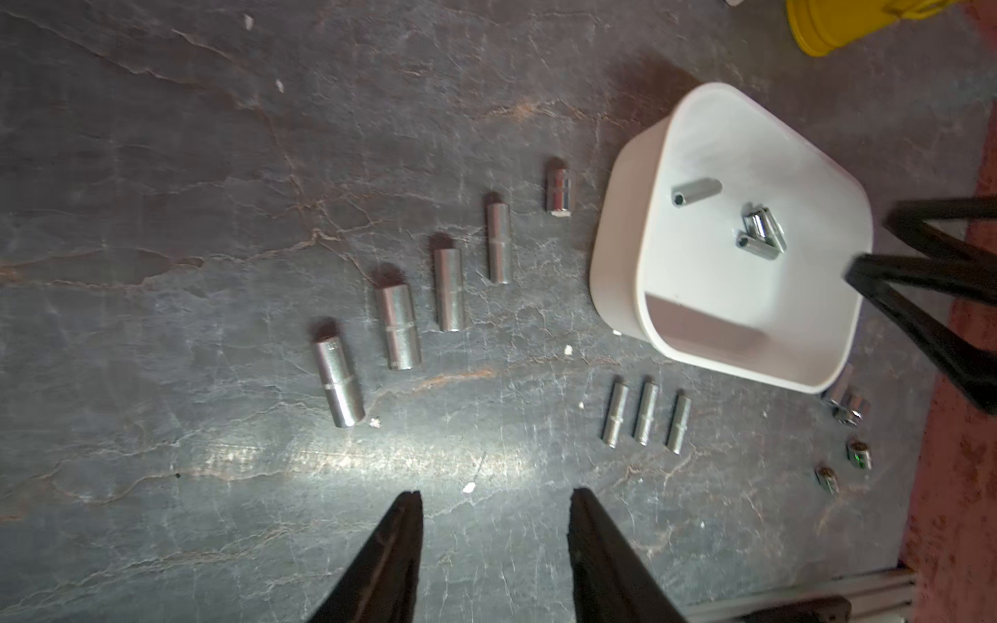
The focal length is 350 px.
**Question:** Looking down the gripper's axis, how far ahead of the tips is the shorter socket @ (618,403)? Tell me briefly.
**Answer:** Around 6.0 inches to go.

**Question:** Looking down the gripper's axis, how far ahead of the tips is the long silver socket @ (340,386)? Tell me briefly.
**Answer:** Around 3.6 inches to go.

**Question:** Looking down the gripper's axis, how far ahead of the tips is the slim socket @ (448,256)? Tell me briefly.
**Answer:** Around 5.5 inches to go.

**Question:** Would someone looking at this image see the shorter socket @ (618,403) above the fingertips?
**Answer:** Yes.

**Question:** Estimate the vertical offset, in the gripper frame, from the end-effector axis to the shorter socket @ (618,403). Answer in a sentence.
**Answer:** In the gripper frame, the vertical correction needed to align with the shorter socket @ (618,403) is 3.9 inches down.

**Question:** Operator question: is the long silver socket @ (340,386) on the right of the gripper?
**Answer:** No

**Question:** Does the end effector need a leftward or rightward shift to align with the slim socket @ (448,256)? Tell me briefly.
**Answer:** Confirmed: left.

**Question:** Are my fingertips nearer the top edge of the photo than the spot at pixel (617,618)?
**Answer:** Yes.

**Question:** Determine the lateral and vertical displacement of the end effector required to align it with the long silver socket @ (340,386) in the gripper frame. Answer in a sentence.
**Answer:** It's 3.3 inches left and 1.3 inches down in the gripper's frame.

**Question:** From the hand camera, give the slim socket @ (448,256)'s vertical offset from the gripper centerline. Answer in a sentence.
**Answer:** The slim socket @ (448,256) is 0.8 inches up.

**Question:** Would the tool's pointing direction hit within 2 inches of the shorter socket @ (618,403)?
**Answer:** No

